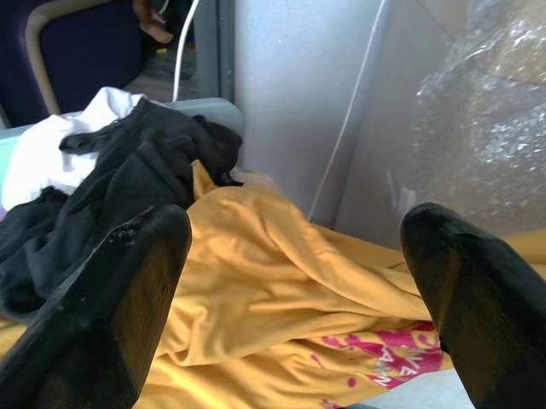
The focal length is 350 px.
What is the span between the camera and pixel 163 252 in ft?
0.265

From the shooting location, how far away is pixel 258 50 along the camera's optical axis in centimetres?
83.5

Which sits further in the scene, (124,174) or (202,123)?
(202,123)

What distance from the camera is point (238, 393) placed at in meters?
0.249

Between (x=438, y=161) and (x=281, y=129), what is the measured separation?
639 mm

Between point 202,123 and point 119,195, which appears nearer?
point 119,195

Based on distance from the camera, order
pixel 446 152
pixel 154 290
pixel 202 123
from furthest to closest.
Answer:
pixel 202 123, pixel 446 152, pixel 154 290

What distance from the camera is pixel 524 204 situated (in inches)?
13.11

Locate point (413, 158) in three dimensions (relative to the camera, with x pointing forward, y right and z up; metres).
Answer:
(0.362, 0.142, 0.047)

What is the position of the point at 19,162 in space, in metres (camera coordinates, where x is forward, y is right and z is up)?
(0.363, -0.270, 0.044)

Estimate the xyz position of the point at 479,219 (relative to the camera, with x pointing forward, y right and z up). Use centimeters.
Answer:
(35.0, 20.4, -1.5)

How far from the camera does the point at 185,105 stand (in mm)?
497

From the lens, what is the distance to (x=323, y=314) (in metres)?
0.242

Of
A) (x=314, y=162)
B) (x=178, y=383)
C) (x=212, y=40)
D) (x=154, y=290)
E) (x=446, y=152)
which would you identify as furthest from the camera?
(x=314, y=162)

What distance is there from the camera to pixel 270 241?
259 millimetres

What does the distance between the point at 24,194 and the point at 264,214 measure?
0.262m

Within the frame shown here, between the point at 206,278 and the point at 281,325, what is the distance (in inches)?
2.41

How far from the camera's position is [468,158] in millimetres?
324

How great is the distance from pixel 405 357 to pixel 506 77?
0.237 m

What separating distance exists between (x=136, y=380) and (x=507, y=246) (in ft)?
0.264

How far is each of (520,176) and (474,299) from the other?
1.037 feet

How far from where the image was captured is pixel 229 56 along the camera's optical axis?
0.827 m

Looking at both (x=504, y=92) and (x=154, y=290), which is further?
(x=504, y=92)
